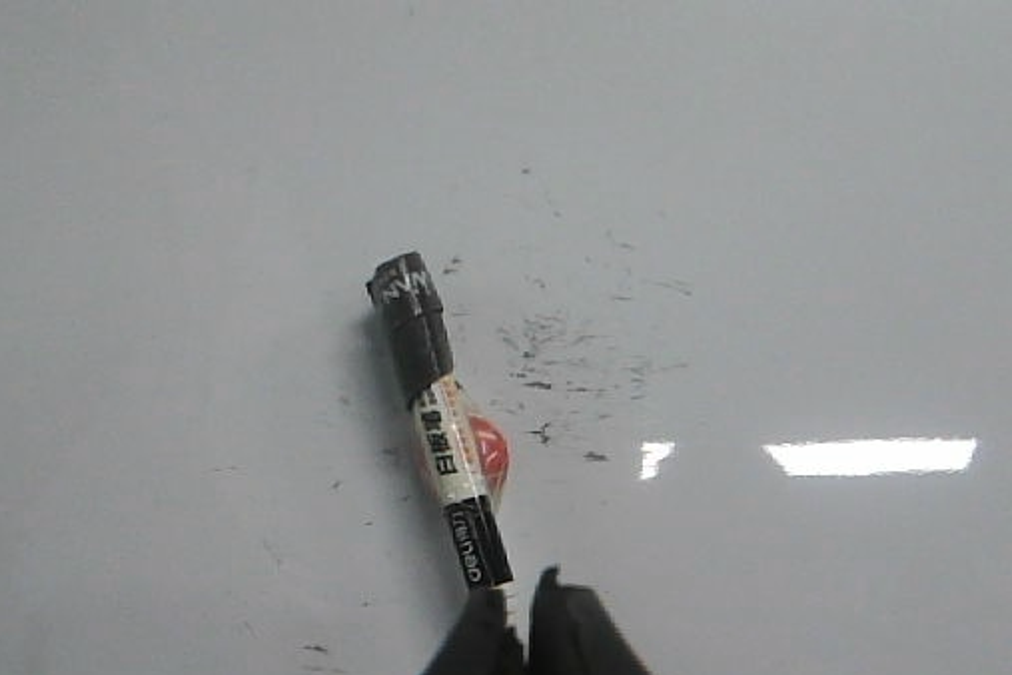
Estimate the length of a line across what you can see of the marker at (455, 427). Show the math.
Real size ~ 10.6 cm
Endpoints: (398, 258), (508, 582)
Size in pixels = sqrt((508 - 398)**2 + (582 - 258)**2) = 342 px
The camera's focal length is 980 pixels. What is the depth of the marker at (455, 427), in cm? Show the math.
Depth = focal length * real size / size in pixels = 980 * 10.6 / 342 = 30.4 cm
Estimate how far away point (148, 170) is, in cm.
34.1
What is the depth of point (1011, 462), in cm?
31.5
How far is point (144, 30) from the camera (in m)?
0.35
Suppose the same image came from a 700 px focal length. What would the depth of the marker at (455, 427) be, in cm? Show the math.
Depth = focal length * real size / size in pixels = 700 * 10.6 / 342 = 21.7 cm
